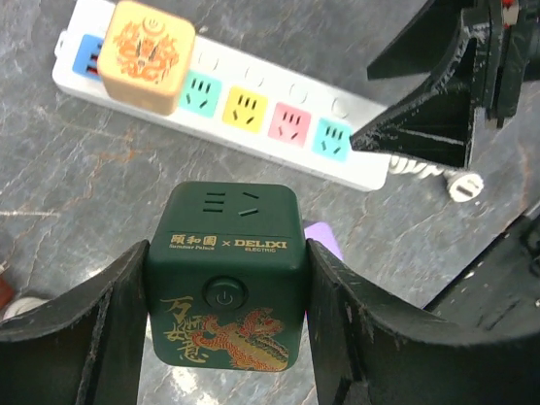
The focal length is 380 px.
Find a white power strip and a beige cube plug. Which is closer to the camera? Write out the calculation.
White power strip: pixel (314, 116), depth: about 33.9 cm
Beige cube plug: pixel (146, 52), depth: about 25.4 cm
Compare the depths: 25.4 < 33.9
Closer to the camera: beige cube plug
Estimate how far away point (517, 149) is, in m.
0.418
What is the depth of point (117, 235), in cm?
33.1
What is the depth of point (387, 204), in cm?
38.4
